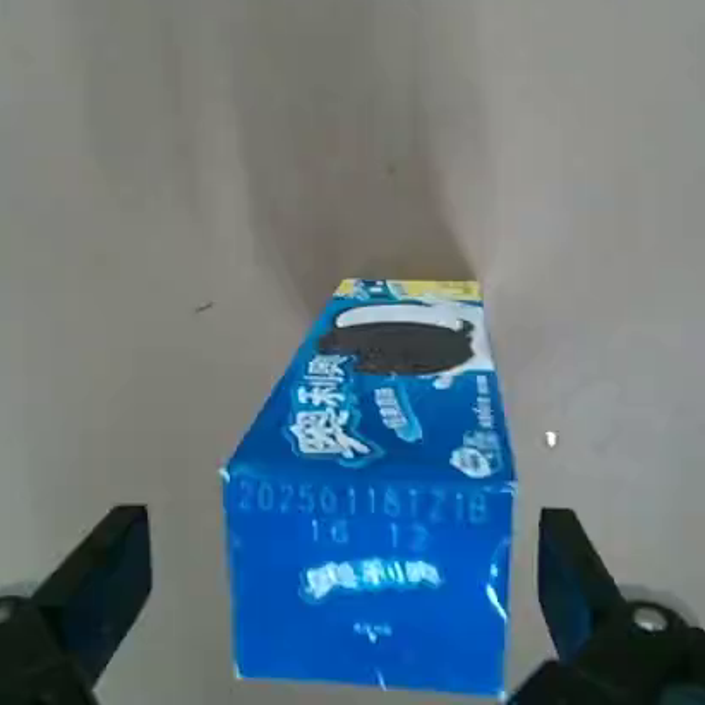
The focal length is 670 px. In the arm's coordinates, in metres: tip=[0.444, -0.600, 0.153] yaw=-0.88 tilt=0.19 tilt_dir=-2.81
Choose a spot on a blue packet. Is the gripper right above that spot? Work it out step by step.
Blue packet: pixel (371, 472)
Where the gripper would land: (348, 518)
Offset right in the image ~ 0.008 m
Offset up in the image ~ 0.027 m
Image right, in the arm's axes = (cos(yaw), sin(yaw)) = (cos(-0.88), sin(-0.88)) = (0.637, -0.771)
Image up, in the arm's axes = (-sin(yaw), cos(yaw)) = (0.771, 0.637)
Move = offset right * image right + offset up * image up = 0.008 * (0.637, -0.771) + 0.027 * (0.771, 0.637) = (0.026, 0.011) m
Target = tip + move = (0.444, -0.600) + (0.026, 0.011) = (0.470, -0.589) m
Length of the move = sqrt(0.026**2 + 0.011**2) = 0.028 m
Lined up (within 0.02 m)? 0.028 >= 0.02, so no
